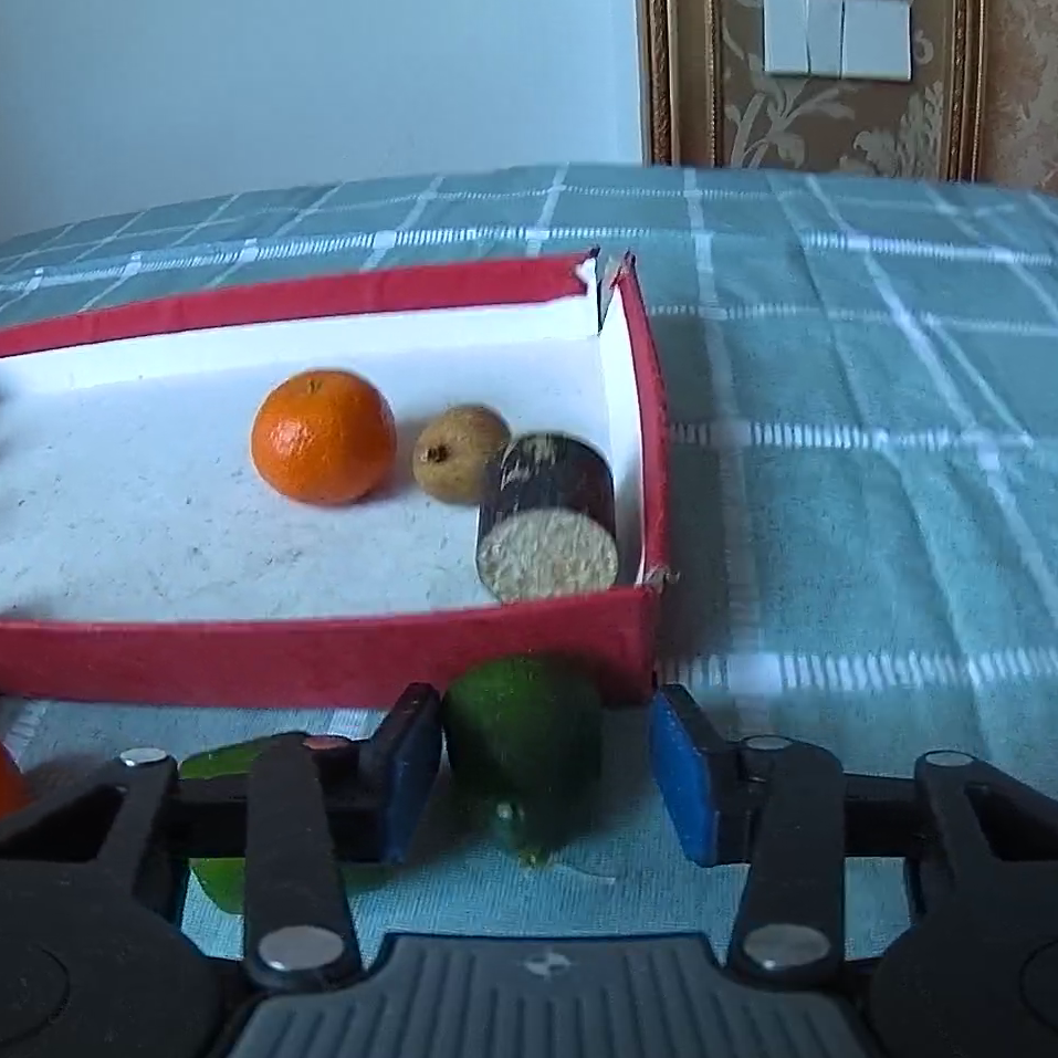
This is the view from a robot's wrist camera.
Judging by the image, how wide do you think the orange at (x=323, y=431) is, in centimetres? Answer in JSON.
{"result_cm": 4.3}
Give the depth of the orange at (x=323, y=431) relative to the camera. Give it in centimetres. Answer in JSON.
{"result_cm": 22.9}
